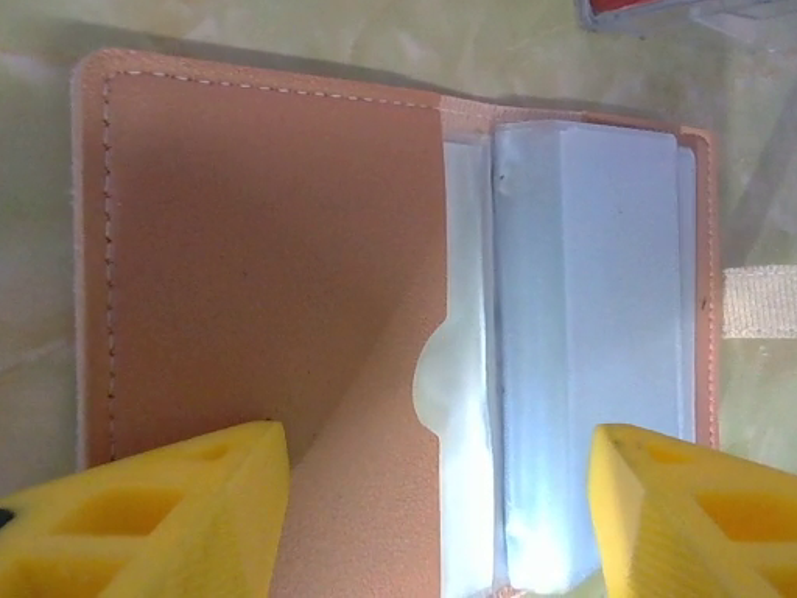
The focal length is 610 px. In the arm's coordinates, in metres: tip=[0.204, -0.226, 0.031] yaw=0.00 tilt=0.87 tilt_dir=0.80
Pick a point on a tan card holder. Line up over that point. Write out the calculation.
Tan card holder: pixel (265, 287)
Spot straight below the gripper: (372, 395)
Error right in the image ≈ -0.021 m
Error up in the image ≈ 0.019 m
Image right, in the arm's axes = (cos(yaw), sin(yaw)) = (cos(0.00), sin(0.00)) = (1.000, 0.000)
Image up, in the arm's axes = (-sin(yaw), cos(yaw)) = (0.000, 1.000)
Move = error right · image right + error up · image up = -0.021 · (1.000, 0.000) + 0.019 · (0.000, 1.000) = (-0.021, 0.019) m
Goal = tip + move = (0.204, -0.226) + (-0.021, 0.019) = (0.183, -0.207) m
Length of the move = √((-0.021)² + 0.019²) = 0.028 m
Lined up before moving (within 0.02 m)? 0.028 ≥ 0.02, so no
